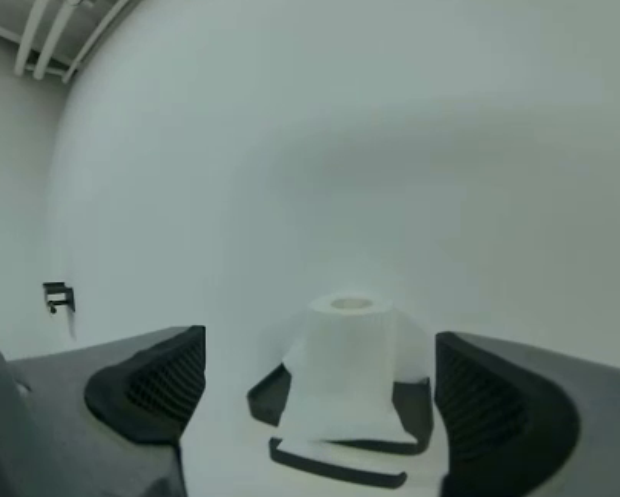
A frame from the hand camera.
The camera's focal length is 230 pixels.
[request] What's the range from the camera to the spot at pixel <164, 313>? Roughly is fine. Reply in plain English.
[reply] The depth is 37 centimetres.
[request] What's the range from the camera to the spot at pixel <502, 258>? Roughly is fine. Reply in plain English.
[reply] Estimated at 18 centimetres.
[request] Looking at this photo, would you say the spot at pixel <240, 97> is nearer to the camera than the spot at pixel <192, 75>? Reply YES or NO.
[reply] YES
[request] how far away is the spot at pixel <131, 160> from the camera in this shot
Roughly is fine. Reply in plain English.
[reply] Its depth is about 44 centimetres.
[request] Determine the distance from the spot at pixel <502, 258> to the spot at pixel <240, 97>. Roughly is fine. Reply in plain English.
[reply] Somewhere around 39 centimetres.
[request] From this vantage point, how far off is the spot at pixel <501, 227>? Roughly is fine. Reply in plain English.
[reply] The camera is 18 centimetres from the spot at pixel <501, 227>.
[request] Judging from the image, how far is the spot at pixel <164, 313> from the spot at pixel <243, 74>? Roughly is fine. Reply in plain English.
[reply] About 43 centimetres.
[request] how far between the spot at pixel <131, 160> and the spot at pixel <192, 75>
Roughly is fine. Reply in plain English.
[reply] Looks like 25 centimetres.
